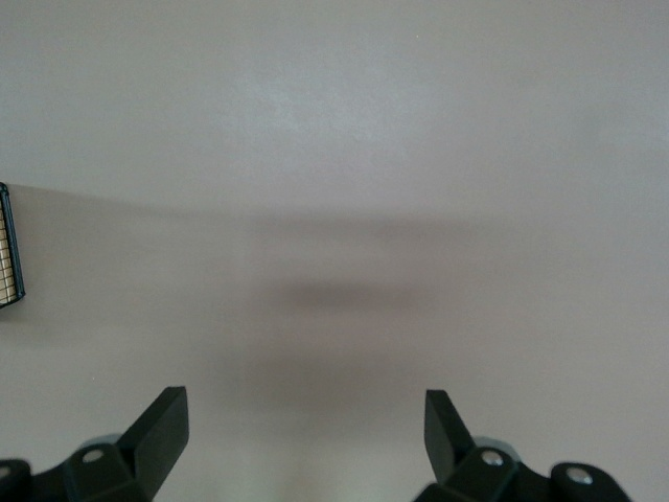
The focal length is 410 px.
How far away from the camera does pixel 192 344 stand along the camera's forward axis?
57.3 cm

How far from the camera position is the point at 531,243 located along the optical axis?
539 mm

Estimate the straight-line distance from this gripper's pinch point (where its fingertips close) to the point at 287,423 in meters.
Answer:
0.483

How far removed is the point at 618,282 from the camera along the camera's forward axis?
21.73 inches

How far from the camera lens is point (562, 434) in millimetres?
606

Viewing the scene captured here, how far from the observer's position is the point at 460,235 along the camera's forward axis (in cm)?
53.7

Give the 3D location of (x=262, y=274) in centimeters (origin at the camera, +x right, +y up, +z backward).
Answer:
(-10.1, -3.0, -54.9)

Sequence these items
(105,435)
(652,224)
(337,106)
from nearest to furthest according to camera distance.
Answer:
(337,106)
(652,224)
(105,435)

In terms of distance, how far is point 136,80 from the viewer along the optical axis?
19.40 inches

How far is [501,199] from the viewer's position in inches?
20.70

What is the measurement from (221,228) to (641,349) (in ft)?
2.018

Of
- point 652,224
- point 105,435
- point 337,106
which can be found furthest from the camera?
point 105,435

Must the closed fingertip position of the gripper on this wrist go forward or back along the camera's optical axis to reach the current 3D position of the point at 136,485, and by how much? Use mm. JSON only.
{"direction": "back", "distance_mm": 71}

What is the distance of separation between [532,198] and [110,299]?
587 millimetres

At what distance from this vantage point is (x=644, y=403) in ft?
1.949

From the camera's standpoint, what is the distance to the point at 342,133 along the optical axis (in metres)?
0.507

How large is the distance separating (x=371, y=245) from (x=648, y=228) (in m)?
0.371

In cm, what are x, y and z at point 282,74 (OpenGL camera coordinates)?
(-6.6, 21.7, -49.1)

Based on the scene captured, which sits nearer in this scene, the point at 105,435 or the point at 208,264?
the point at 208,264

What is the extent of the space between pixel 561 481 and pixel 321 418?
54.6cm

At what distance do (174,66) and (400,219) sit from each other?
1.113 feet

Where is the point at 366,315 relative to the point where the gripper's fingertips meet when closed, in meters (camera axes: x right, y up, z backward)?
(0.051, -0.027, -0.399)

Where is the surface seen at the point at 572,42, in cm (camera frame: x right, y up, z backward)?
(28.4, 25.4, -48.3)

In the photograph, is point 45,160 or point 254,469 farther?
point 254,469

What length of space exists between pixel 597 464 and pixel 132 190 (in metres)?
0.789

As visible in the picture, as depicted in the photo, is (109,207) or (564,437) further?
(564,437)

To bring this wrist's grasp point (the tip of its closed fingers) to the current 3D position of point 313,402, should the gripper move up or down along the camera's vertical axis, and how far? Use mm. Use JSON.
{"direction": "down", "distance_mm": 160}
